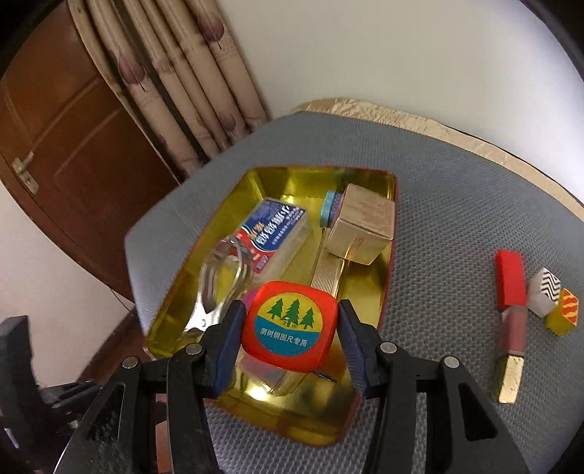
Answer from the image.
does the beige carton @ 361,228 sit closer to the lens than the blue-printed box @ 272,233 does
Yes
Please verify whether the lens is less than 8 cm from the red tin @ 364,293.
No
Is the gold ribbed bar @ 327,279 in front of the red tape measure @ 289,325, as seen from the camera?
No
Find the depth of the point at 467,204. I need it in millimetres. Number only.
196
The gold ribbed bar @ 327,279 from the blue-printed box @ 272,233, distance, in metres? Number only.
0.066
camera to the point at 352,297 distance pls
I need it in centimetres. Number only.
18.3
